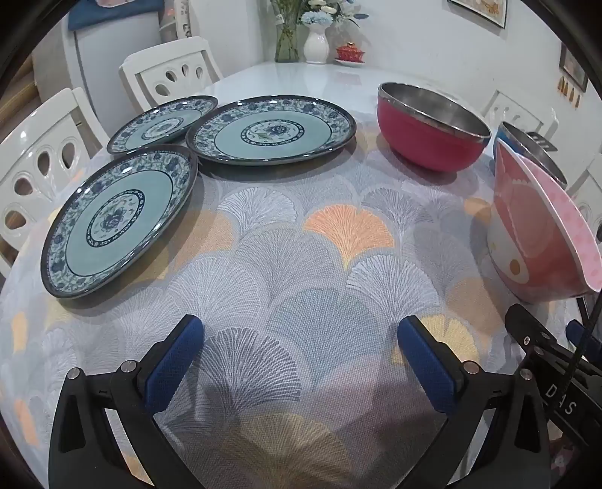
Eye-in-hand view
Is the spot at pixel 290,404 or is the red steel bowl at pixel 433,132 the farther one from the camera? It's the red steel bowl at pixel 433,132.
Is the spot at pixel 244,142 or is the spot at pixel 251,380 the farther one from the camera? It's the spot at pixel 244,142.
Is the spot at pixel 193,72 or is the spot at pixel 319,192 the farther one from the camera? It's the spot at pixel 193,72.
Is the spot at pixel 151,82 or is the spot at pixel 178,431 the farther one from the camera? It's the spot at pixel 151,82.
Estimate, in the real 3D scene, the distance from the red steel bowl at pixel 433,132 to the spot at pixel 251,380. Give it in mm. 206 millimeters or so.
